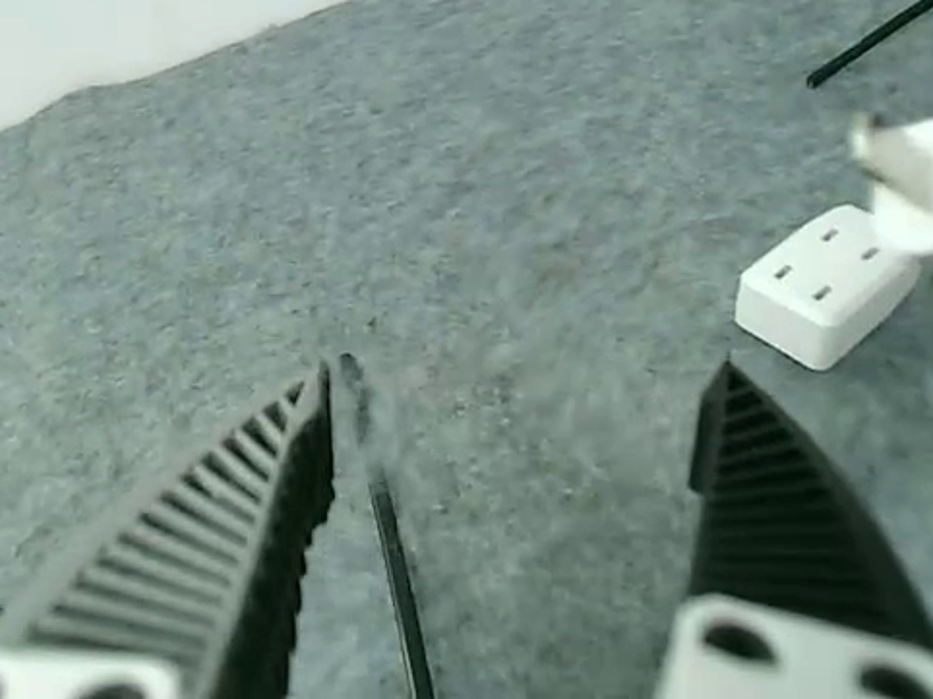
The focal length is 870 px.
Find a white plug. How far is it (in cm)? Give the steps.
Pixel: (817, 293)
Opposite edges: (782, 242), (866, 336)
Size in the image = sqrt((866 - 782)**2 + (336 - 242)**2) = 126 px
Physical size ~ 3.3 cm
Depth = focal length * physical size / size in the image = 870 * 3.3 / 126 = 22.8 cm
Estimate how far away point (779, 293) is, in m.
0.24
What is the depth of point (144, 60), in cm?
46.3
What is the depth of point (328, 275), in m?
0.32
